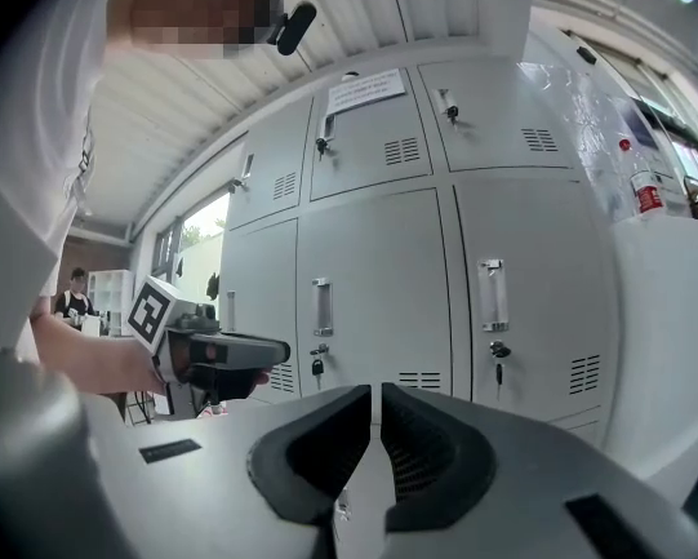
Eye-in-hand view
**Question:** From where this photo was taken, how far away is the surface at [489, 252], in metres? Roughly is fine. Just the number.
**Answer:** 0.26

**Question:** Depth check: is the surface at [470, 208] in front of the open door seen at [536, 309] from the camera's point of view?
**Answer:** no

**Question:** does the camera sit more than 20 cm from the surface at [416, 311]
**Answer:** yes

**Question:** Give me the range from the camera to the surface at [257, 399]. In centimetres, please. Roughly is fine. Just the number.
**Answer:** 42

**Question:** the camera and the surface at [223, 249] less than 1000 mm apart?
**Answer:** yes

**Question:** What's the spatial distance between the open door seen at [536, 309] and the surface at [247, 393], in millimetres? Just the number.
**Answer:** 427

